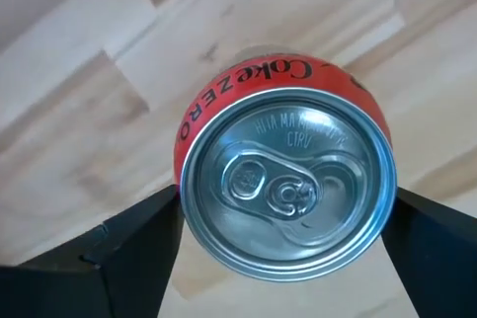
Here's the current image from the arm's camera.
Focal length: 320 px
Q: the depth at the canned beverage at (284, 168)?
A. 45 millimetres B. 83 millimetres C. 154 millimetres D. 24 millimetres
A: B. 83 millimetres
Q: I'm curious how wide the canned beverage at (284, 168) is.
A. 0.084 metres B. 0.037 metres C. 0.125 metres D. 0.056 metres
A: D. 0.056 metres
